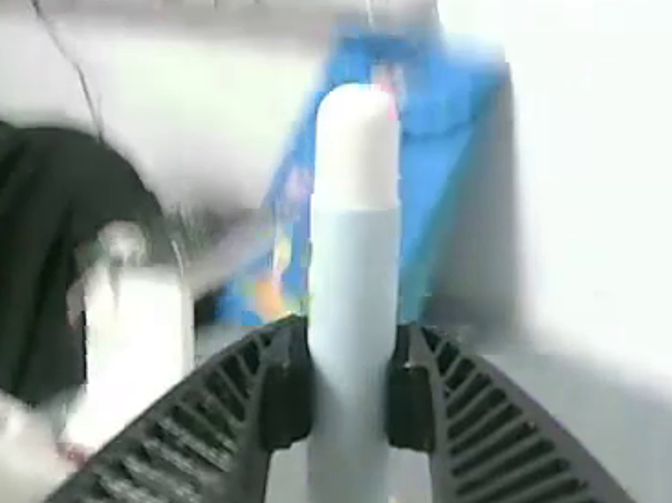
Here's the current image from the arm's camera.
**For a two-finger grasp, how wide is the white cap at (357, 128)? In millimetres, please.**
12 mm

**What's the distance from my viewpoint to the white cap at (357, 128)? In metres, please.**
0.115 m

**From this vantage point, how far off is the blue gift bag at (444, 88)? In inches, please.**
26.0 in

